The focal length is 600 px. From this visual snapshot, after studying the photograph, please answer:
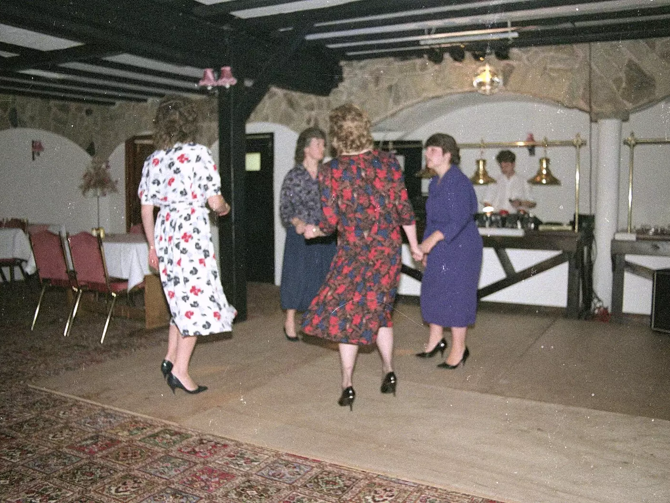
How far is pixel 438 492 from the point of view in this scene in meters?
2.42

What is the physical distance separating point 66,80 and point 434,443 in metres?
7.60

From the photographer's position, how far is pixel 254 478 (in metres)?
2.57

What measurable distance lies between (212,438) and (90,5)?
10.6 feet

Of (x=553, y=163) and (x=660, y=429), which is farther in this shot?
(x=553, y=163)

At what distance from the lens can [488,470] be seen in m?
2.61

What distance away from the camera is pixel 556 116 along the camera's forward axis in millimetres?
7877

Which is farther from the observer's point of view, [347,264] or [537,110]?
[537,110]

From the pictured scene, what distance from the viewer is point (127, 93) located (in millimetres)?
9353

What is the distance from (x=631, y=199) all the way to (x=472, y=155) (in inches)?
114

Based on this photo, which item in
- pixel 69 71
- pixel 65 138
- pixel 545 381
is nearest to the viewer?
pixel 545 381

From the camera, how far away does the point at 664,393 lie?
3.67m

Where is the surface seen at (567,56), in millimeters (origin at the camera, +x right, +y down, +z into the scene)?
(2450, -2049, 6353)

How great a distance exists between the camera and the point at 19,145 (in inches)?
379

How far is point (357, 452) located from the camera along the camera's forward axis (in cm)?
281

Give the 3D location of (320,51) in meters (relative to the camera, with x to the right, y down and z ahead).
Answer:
(-0.17, -2.35, 7.11)

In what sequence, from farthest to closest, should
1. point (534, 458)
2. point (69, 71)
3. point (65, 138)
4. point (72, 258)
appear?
point (65, 138)
point (69, 71)
point (72, 258)
point (534, 458)

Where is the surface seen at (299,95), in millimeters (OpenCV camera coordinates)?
(-458, -2021, 7844)

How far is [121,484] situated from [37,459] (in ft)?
1.72

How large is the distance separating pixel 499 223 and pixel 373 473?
4.32 meters

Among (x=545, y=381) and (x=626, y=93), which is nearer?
(x=545, y=381)

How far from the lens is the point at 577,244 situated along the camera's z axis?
585 cm

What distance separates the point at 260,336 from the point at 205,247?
72.7 inches
